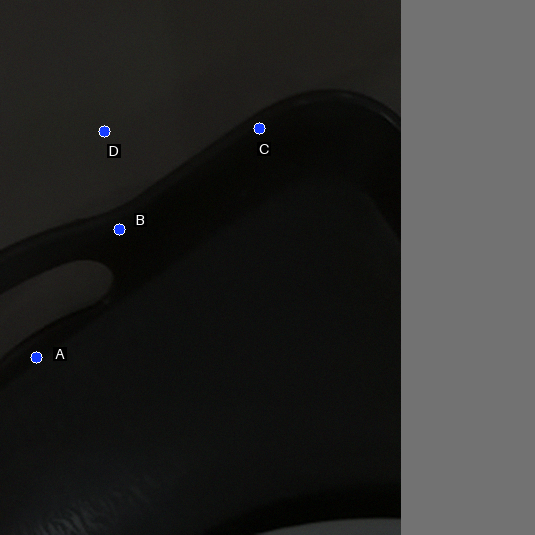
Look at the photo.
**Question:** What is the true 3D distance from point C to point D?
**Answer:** 5.4 centimeters

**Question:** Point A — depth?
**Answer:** 25.1 centimeters

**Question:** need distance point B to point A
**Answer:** 5.4 centimeters

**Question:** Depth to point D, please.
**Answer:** 24.7 centimeters

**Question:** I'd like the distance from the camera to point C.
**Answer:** 23.1 centimeters

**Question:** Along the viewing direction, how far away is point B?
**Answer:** 24.4 centimeters

